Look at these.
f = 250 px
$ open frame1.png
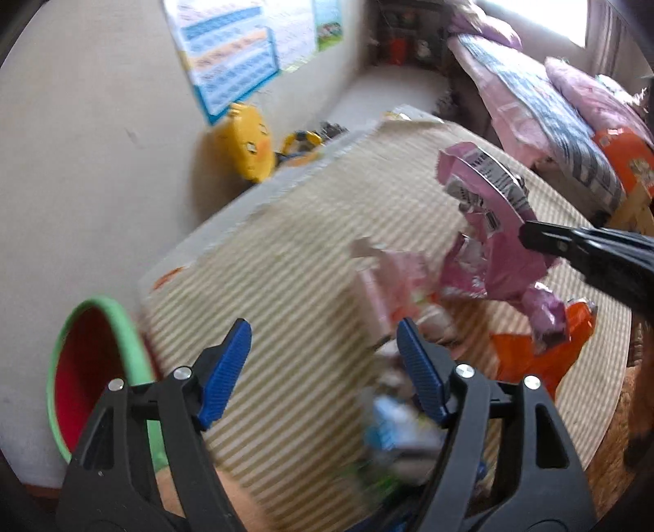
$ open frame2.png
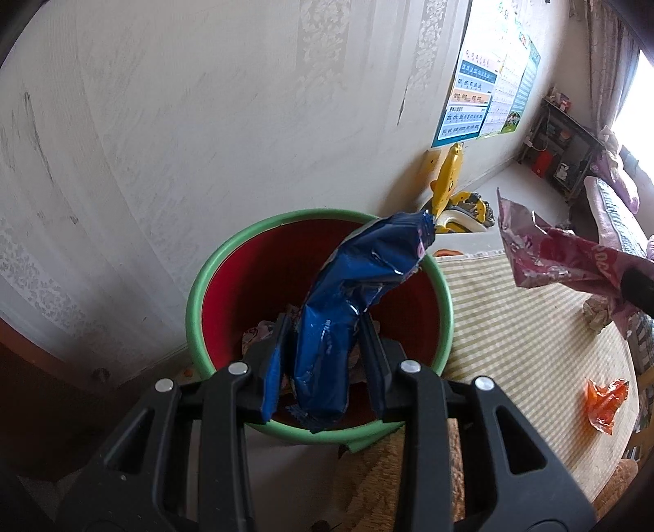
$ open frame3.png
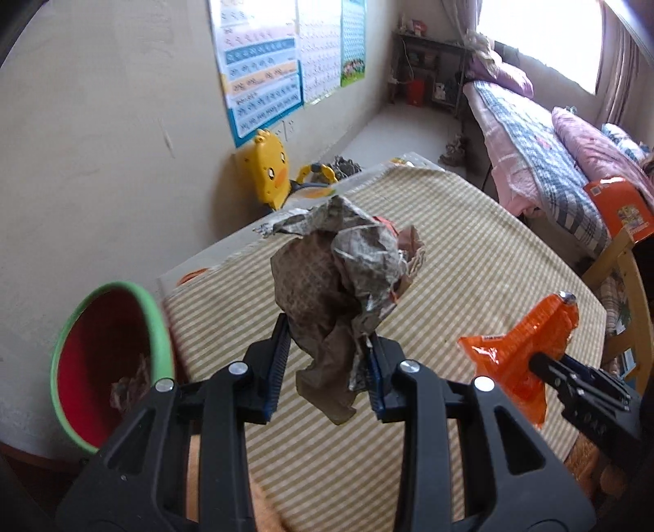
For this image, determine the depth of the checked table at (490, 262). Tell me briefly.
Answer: 304 mm or so.
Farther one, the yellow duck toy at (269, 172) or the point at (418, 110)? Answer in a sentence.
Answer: My answer is the point at (418, 110).
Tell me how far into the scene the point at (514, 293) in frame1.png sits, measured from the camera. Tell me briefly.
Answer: Approximately 138 mm.
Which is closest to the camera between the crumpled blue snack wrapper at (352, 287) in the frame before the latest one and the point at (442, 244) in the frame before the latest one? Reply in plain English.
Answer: The crumpled blue snack wrapper at (352, 287) in the frame before the latest one.
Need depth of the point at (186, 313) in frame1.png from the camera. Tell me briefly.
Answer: Roughly 217 mm from the viewpoint.
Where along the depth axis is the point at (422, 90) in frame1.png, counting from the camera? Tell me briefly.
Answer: 1412 mm.
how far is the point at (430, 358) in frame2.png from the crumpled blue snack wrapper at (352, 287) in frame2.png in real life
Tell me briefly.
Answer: Around 146 mm.
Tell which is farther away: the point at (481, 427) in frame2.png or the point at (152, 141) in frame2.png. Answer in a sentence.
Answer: It's the point at (152, 141) in frame2.png.
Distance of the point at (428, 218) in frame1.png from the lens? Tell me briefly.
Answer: Roughly 249 mm from the viewpoint.
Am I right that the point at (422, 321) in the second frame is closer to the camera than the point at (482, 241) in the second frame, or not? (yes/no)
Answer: yes
